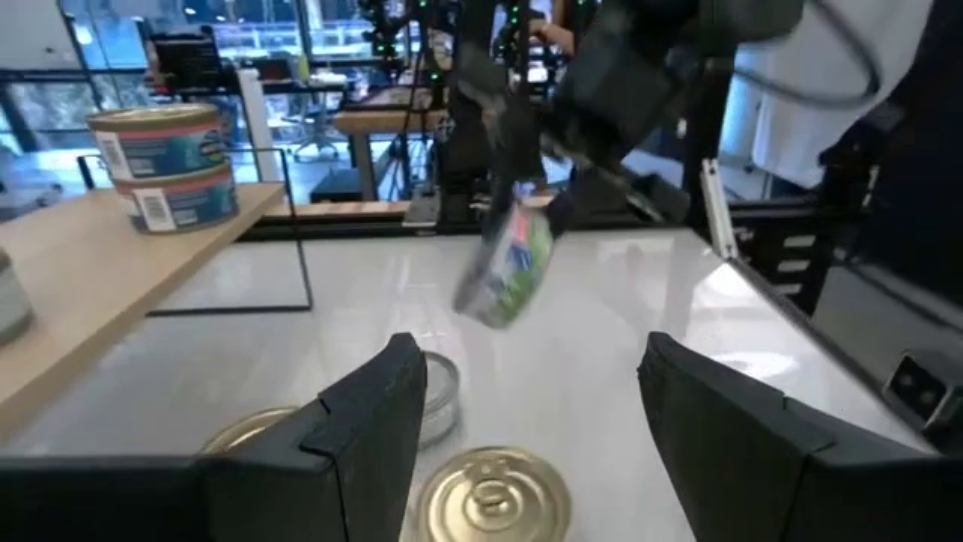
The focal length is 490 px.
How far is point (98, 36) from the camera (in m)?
3.479
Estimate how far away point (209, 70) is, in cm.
344.8
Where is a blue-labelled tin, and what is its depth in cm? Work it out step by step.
Pixel: (175, 204)
Opposite edges: (173, 178), (181, 230)
Apparent size = sqrt((181 - 173)^2 + (230 - 178)^2) = 53 px
Real size: about 4.0 cm
Depth = focal length * real size / apparent size = 490 * 4.0 / 53 = 37.0 cm
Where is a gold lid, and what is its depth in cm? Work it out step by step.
Pixel: (497, 499)
Opposite edges: (422, 494), (568, 494)
Apparent size = 568 - 422 = 146 px
Real size: about 8.2 cm
Depth = focal length * real size / apparent size = 490 * 8.2 / 146 = 27.5 cm
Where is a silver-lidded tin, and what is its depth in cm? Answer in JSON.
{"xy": [15, 303], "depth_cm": 24.2}
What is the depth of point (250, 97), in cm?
331.4
